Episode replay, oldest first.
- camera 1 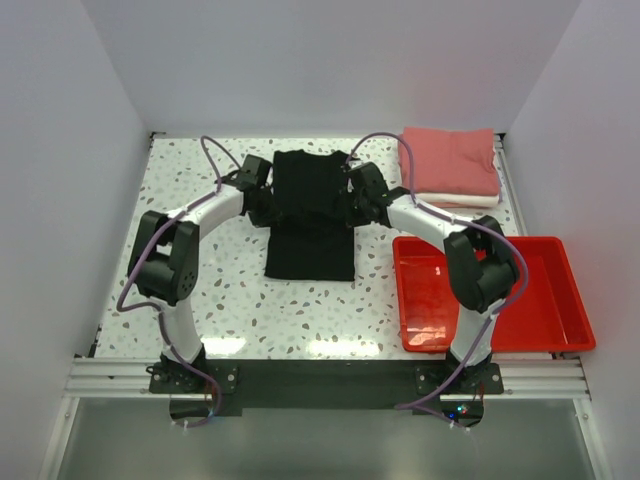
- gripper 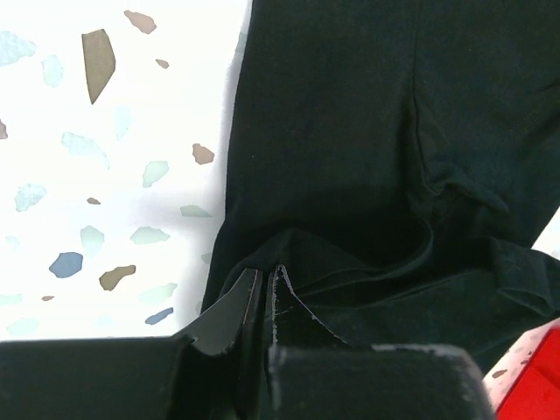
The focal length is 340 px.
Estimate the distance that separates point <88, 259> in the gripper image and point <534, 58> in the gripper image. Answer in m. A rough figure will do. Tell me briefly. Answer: Roughly 0.25m in a straight line.
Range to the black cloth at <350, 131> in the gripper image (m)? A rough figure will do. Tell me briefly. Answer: Somewhere near 0.17m.
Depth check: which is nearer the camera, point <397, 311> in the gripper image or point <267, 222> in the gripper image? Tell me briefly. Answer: Point <267, 222> in the gripper image.
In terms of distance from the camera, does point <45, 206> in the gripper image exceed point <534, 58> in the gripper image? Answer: no
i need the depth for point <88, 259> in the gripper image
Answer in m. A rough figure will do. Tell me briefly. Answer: 0.16m.
